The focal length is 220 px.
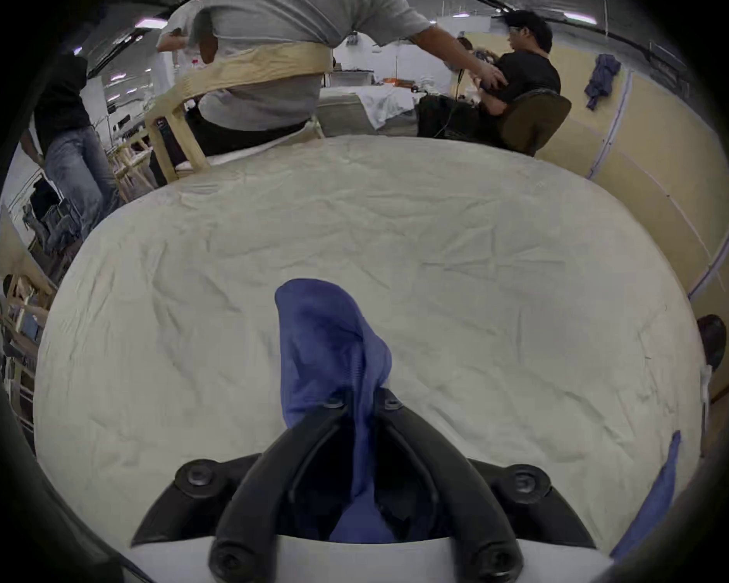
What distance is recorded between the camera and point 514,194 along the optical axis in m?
0.269

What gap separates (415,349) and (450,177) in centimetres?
26.5

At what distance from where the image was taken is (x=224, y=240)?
19.4cm

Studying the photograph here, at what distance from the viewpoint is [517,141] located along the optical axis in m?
0.724

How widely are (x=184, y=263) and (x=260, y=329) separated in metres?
0.132

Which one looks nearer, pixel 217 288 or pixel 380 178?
pixel 217 288

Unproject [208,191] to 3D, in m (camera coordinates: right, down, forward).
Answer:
(-0.244, -0.157, 0.266)

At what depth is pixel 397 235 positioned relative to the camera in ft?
0.644

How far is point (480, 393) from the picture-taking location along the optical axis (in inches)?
4.63

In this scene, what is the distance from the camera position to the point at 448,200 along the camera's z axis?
0.237m

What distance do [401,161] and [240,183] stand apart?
0.810 feet

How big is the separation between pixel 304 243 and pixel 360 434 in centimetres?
15.8

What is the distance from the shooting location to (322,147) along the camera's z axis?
34.4 cm

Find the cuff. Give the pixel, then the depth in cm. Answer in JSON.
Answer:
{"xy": [329, 341], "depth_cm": 12.2}

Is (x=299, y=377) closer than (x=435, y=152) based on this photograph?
Yes

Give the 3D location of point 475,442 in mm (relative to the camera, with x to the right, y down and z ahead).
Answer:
(66, 90, 101)

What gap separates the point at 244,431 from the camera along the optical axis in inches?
4.01

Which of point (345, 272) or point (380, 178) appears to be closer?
point (345, 272)
